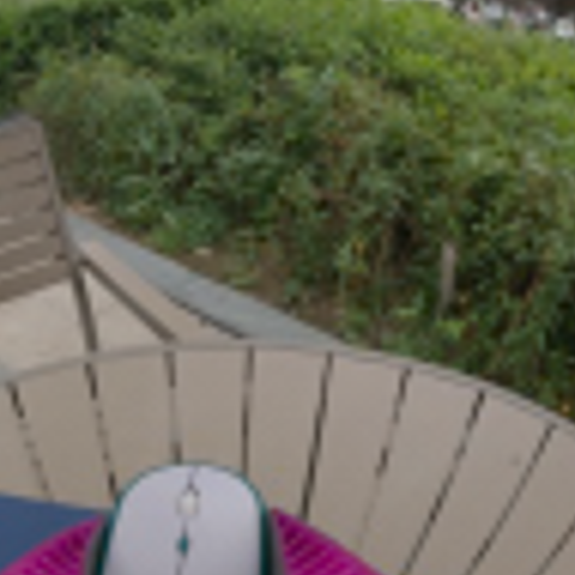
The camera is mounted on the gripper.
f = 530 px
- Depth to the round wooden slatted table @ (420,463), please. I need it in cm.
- around 37.0 cm
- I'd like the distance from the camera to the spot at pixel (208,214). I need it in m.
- around 2.116 m
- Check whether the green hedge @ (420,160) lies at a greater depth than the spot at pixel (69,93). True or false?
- false
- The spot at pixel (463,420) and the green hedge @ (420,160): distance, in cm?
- around 135.3 cm
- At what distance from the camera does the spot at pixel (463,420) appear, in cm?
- around 40.8 cm
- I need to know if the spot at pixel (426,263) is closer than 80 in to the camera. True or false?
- true
